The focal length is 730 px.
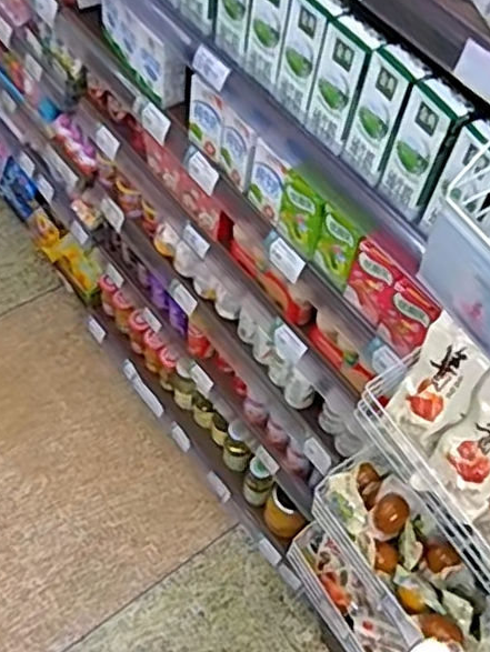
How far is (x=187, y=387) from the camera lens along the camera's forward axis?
1.57 meters

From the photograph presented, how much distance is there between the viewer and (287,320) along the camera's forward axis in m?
1.06

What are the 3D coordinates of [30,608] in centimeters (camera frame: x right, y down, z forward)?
(-43.8, 58.0, 152.1)

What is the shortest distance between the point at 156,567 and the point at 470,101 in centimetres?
124.9

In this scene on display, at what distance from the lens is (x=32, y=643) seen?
1482 millimetres

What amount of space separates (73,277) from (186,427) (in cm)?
47.1

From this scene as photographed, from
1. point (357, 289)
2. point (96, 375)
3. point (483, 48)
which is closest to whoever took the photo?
point (483, 48)

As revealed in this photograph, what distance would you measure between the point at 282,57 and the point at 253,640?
1.22m

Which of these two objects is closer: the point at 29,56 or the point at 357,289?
the point at 357,289

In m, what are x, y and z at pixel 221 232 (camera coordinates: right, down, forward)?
(-0.034, -0.142, 1.108)

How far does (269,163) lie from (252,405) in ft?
1.89

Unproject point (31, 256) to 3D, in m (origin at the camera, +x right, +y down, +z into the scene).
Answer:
(-0.566, -0.186, 1.983)

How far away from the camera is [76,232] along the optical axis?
171.2 cm

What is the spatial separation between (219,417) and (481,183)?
1.01 metres

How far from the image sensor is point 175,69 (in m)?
1.01

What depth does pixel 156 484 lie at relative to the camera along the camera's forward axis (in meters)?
1.70

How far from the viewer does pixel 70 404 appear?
1779mm

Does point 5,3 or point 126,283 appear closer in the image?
point 5,3

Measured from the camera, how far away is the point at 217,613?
156.0 centimetres

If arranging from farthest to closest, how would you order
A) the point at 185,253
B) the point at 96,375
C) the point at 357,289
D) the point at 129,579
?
the point at 96,375 > the point at 129,579 > the point at 185,253 > the point at 357,289

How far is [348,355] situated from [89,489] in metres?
0.91

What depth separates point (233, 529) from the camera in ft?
5.37
